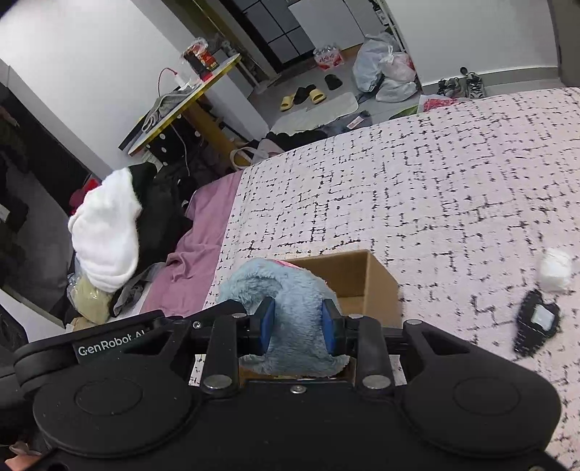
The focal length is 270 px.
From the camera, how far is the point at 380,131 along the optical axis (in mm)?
490

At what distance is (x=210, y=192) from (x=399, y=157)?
529mm

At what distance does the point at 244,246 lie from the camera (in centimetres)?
50.7

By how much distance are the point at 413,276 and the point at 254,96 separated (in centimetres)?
288.6

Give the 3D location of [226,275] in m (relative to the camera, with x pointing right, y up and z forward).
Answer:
(-0.139, -0.070, 0.513)

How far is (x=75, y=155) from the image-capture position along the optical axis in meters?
1.219

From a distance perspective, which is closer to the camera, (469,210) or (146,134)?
(469,210)

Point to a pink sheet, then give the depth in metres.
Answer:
(203,232), 0.647 metres

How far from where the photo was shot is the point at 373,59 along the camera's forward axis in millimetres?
1249

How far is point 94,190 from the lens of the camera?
633 millimetres

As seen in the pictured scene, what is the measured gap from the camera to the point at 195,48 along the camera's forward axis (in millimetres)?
780

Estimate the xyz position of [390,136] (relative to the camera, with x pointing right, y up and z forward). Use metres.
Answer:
(0.175, 0.195, 0.467)

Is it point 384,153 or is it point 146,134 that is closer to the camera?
point 384,153

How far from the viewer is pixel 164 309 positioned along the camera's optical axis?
555mm

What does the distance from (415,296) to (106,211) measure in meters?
0.743

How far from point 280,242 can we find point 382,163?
0.227m

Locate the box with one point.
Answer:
(359, 278)

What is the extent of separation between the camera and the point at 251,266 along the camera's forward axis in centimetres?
15.9

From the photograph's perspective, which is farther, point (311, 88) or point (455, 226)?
point (311, 88)
